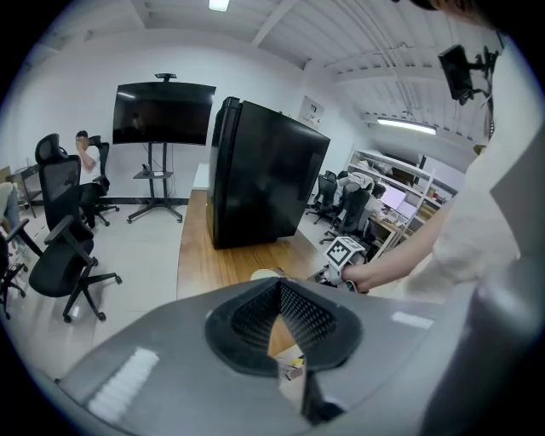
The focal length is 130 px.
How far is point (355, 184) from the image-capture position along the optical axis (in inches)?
54.85

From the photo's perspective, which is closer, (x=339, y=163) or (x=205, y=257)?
(x=205, y=257)

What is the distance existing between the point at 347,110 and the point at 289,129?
3121 mm

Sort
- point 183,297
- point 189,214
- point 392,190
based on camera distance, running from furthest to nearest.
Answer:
point 392,190 > point 189,214 > point 183,297

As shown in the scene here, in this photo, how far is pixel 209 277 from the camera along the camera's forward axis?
1.144 feet

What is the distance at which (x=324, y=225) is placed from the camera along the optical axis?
2584mm

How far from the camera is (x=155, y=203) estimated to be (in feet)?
4.852

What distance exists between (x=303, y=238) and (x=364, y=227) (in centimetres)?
131.0

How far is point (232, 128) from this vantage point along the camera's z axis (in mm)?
275

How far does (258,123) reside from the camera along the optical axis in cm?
29.2

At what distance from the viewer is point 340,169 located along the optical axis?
2.854 m

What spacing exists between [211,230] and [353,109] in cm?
367.5

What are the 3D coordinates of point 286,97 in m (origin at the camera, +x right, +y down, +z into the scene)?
(0.186, -1.805, 1.538)

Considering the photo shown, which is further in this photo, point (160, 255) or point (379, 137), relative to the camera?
point (379, 137)

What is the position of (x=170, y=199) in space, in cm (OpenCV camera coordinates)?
(-156.4, -25.1, 163.4)

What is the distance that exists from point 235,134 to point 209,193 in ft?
0.806

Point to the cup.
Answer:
(263,274)

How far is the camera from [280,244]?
1.912 feet
